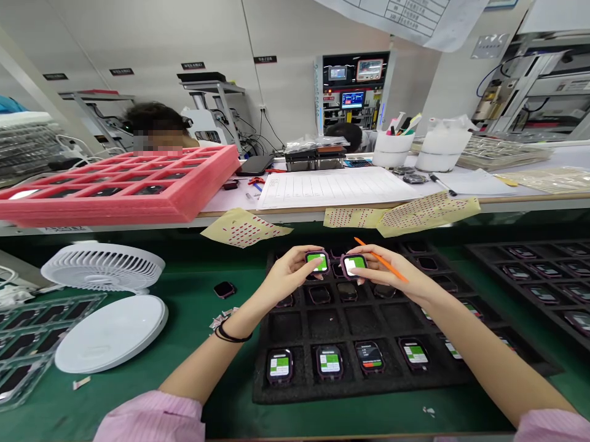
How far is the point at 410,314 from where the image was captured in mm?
359

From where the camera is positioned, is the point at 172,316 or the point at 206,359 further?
the point at 172,316

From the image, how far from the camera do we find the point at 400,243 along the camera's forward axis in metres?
0.51

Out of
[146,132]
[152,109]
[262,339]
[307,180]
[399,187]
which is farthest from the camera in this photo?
[146,132]

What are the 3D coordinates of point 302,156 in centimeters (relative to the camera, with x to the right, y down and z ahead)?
(2.1, -23.0, 52.7)

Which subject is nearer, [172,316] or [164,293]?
[172,316]

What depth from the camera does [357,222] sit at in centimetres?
39.0

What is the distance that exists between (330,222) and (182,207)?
25.9 centimetres

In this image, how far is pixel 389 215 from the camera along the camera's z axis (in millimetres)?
370

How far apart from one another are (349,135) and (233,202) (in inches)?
30.61

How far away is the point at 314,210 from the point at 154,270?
35.9 cm

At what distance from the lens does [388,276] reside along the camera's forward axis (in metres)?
0.25

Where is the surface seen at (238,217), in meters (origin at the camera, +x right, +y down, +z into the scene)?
(-0.109, -0.008, 0.388)

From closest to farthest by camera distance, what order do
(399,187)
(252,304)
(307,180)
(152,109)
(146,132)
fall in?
(252,304) → (399,187) → (307,180) → (152,109) → (146,132)

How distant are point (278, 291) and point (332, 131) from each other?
38.35 inches

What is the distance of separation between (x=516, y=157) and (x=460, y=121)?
0.766 ft

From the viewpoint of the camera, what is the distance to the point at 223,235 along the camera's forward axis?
430 mm

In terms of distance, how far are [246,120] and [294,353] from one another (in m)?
3.42

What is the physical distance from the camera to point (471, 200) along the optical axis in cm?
33.8

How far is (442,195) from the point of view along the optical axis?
0.34 m

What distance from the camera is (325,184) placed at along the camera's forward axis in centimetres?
43.3

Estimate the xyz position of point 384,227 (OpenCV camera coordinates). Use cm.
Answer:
(18.9, 1.9, 40.0)

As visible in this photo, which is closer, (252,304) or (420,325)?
(252,304)
